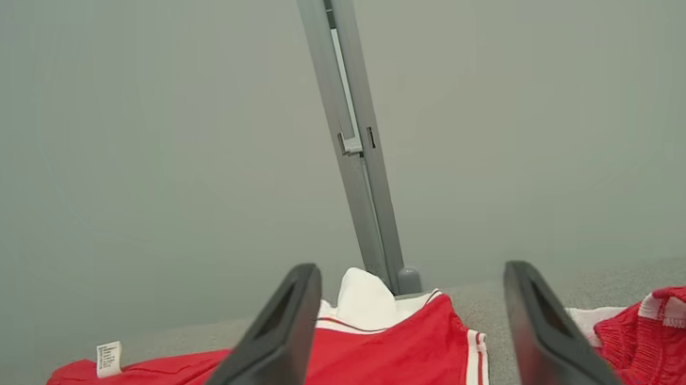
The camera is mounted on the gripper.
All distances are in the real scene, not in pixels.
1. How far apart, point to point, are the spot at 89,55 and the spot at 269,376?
About 75 cm.
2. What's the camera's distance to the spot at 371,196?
About 72 cm.
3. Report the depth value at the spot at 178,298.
About 82 cm.
